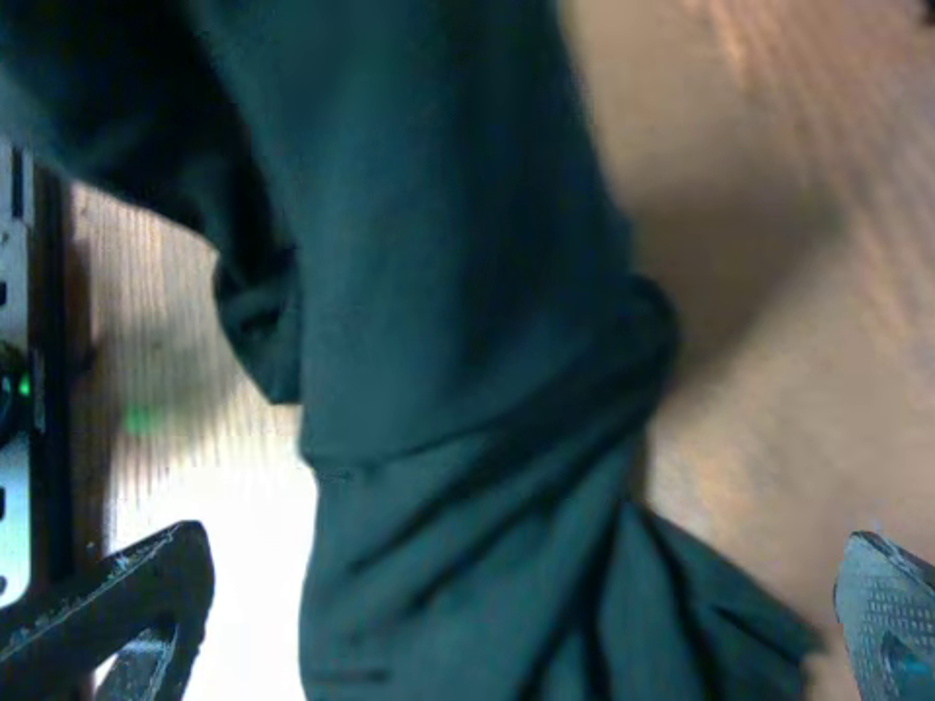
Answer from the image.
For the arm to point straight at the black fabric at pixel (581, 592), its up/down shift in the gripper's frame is 11.0 cm down.
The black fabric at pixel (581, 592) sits 15.4 cm from the gripper's fingertips.
